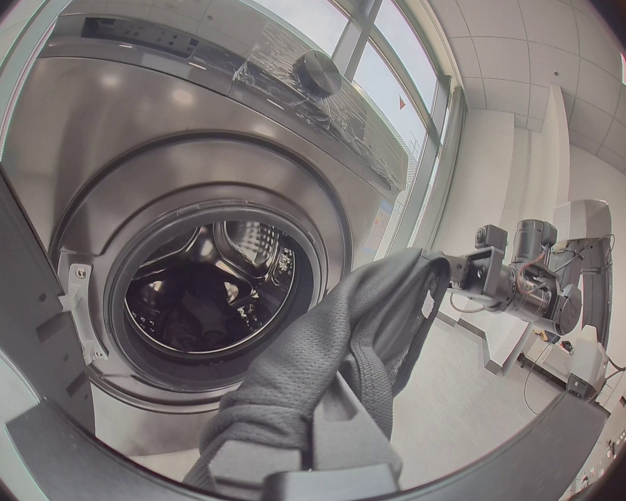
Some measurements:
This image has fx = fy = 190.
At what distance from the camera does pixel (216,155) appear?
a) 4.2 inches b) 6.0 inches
b
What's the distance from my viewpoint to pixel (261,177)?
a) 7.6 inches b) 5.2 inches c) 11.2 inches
a
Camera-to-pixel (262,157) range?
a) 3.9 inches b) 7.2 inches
b
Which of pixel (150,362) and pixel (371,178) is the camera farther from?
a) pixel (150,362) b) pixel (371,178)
b
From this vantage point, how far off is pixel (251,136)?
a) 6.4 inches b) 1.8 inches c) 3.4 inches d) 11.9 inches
a
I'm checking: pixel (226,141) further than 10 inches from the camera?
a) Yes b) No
b
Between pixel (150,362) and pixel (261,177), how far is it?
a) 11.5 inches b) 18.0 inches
a
